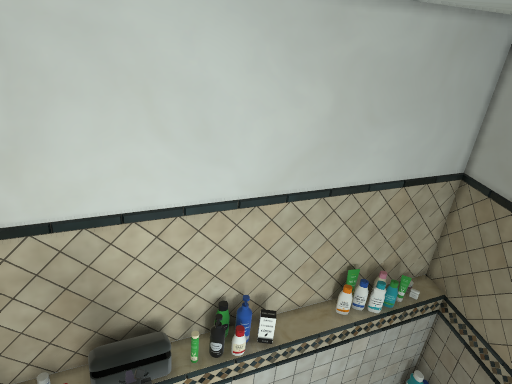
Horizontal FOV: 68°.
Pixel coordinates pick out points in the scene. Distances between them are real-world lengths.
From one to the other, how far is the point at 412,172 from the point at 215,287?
982 mm

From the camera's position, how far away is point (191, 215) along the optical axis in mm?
1279

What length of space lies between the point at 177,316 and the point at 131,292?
9.11 inches

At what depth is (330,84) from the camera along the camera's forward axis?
4.209 ft

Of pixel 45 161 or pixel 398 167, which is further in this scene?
pixel 398 167

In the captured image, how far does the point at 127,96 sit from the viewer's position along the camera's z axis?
1.029 meters

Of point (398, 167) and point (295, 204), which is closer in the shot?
point (295, 204)

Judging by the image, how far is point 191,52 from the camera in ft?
3.437

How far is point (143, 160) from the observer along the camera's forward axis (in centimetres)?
112.8

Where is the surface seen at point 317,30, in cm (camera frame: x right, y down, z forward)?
(19.2, -50.3, 117.5)

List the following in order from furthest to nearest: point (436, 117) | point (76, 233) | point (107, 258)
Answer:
1. point (436, 117)
2. point (107, 258)
3. point (76, 233)

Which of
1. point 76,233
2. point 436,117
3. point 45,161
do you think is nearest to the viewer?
point 45,161

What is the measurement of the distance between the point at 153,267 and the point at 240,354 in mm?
503

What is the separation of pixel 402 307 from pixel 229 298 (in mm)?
872

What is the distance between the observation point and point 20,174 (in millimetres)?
1004

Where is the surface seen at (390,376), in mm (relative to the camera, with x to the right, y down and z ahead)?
(746, 1023, 2093)

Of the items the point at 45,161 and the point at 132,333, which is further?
the point at 132,333

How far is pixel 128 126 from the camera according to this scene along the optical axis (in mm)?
1065

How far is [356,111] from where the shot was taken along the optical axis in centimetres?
138.1

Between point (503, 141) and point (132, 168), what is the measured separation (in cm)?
149.9

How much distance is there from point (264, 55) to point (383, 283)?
1.142 metres

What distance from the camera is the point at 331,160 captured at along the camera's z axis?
143.5 centimetres

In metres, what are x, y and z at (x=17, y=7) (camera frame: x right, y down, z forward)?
(-0.536, -0.415, 0.848)
